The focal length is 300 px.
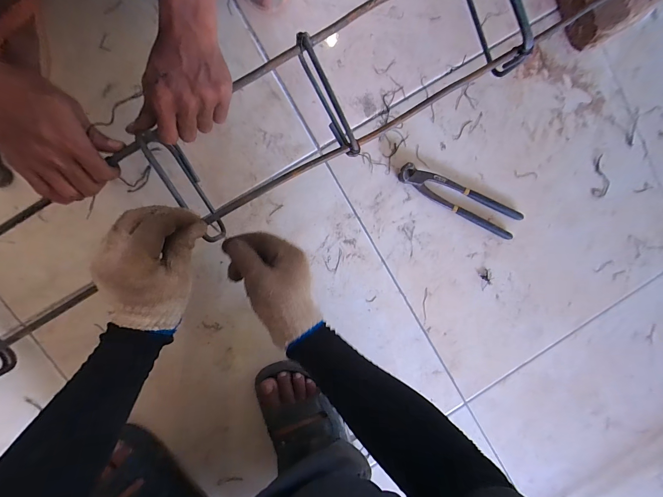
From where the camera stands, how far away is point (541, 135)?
49.5cm

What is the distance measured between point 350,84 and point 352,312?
359 millimetres

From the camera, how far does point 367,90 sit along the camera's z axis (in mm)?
460

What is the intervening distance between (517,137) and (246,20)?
46.1 centimetres

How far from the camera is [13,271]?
0.427m

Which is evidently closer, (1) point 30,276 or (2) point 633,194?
(1) point 30,276

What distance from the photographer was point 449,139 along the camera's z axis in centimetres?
48.0

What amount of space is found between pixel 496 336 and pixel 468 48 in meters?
0.481

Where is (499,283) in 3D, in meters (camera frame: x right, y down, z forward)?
(0.293, 0.062, 0.517)

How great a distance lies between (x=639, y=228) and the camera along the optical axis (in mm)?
517

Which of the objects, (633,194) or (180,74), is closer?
(180,74)

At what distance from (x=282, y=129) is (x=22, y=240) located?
40.3cm

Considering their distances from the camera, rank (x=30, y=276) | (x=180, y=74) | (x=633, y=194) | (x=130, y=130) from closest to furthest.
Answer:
(x=180, y=74), (x=130, y=130), (x=30, y=276), (x=633, y=194)

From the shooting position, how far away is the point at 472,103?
0.478 m

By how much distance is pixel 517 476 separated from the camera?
563 millimetres

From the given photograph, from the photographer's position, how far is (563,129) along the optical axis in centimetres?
49.8

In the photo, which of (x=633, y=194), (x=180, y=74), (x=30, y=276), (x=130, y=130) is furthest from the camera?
(x=633, y=194)

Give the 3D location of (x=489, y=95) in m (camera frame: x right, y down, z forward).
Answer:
(0.256, -0.248, 0.481)

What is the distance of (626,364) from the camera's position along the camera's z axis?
20.82 inches

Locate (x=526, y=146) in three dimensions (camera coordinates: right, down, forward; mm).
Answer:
(325, -170, 496)

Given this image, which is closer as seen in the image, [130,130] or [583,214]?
[130,130]

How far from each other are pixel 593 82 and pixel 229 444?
84.6 centimetres

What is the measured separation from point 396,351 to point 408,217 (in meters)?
0.226
